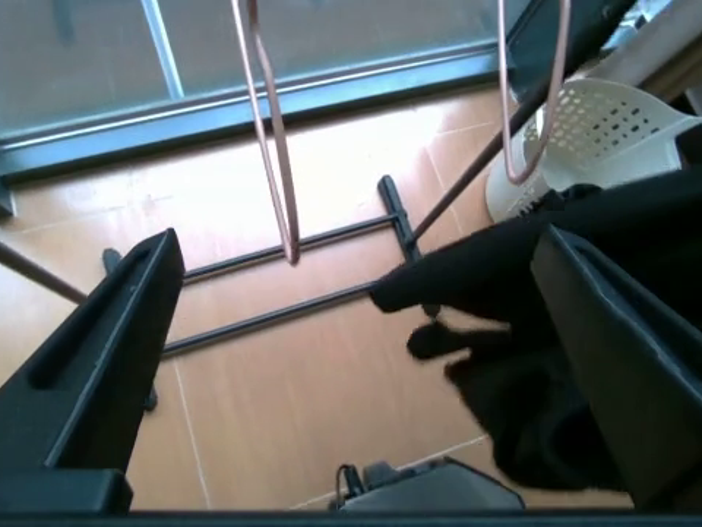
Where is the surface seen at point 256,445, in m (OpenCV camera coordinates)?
(-0.221, 0.428, 1.109)

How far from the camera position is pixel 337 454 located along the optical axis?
1134 millimetres

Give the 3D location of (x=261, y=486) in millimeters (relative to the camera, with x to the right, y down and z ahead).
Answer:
(-207, 514, 1086)

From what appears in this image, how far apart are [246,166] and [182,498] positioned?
847 millimetres

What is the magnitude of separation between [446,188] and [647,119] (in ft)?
1.709

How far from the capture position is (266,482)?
109.1cm

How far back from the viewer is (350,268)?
127.7cm

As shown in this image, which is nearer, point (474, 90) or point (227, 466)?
point (227, 466)

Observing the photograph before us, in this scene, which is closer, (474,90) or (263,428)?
(263,428)

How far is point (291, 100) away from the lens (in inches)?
52.88

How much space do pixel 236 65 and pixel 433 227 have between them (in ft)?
2.245

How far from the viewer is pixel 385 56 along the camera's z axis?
141.2 cm

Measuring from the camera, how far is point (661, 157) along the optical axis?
1.232 metres

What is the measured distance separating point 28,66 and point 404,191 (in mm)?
959

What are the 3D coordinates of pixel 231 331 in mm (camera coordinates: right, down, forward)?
(-294, 168, 1167)

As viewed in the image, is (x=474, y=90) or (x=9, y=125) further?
(x=474, y=90)

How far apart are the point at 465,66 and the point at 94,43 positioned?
41.09 inches

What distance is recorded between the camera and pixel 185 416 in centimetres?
110.1

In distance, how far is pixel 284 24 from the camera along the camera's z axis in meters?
1.139

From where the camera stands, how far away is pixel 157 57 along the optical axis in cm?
109.8

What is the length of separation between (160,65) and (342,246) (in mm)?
637
